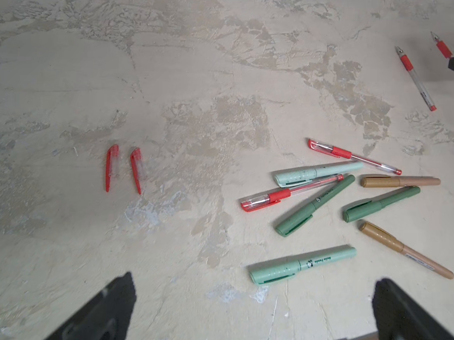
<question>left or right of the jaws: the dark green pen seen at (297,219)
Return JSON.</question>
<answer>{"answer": "right"}</answer>
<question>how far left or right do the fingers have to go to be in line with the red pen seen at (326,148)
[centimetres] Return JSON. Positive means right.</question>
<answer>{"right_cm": 10.9}</answer>
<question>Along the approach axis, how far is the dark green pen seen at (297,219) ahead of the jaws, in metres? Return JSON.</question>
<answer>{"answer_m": 0.184}</answer>
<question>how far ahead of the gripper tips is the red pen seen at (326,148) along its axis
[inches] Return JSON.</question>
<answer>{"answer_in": 10.7}</answer>
